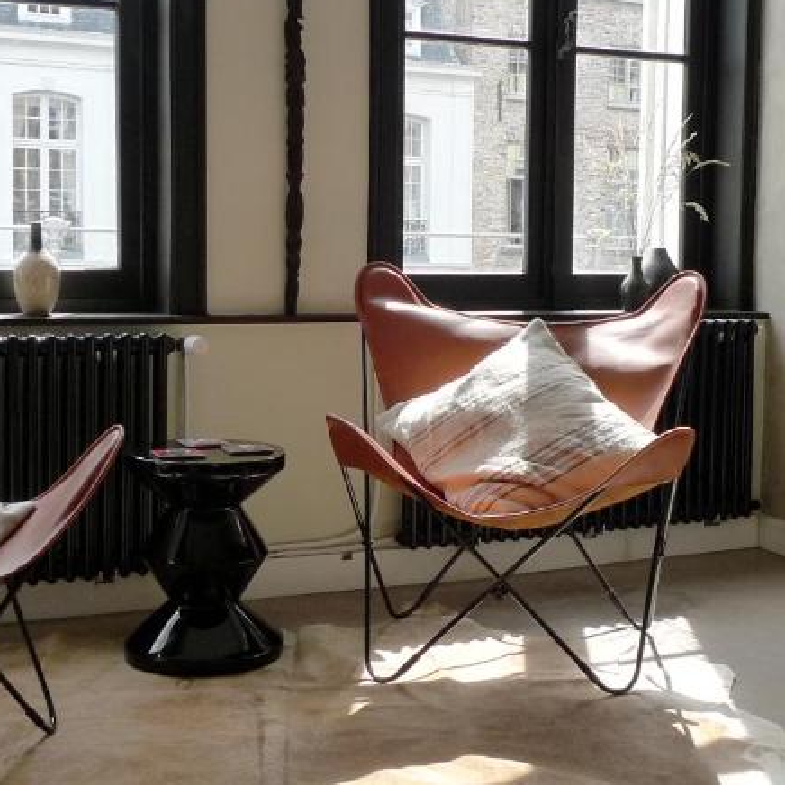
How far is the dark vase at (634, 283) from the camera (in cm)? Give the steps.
Edges: (634, 255), (634, 311)
Actual span ≈ 17.3 cm
Span in the image = 311 - 255 = 56 px
Focal length ≈ 1330 px
Distance = focal length · actual span / span in the image = 1330 · 17.3 / 56 = 410.9 cm
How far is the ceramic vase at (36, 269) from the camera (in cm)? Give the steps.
Edges: (37, 221), (36, 317)
Actual span ≈ 25.8 cm
Span in the image = √((37 - 36)² + (317 - 221)²) = 96 px
Distance = focal length · actual span / span in the image = 1330 · 25.8 / 96 = 357.4 cm
